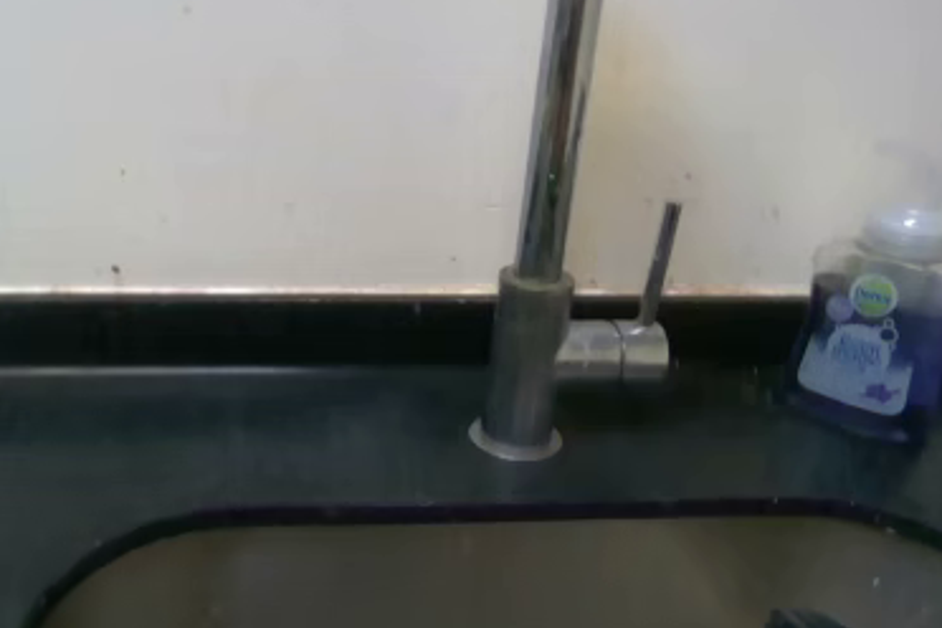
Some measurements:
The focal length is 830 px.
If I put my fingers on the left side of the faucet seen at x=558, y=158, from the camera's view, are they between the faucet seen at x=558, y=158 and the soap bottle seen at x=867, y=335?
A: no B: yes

A

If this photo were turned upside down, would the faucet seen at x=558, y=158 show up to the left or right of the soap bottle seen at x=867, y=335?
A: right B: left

A

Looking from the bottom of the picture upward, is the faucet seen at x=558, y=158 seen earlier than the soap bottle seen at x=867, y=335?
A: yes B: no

B

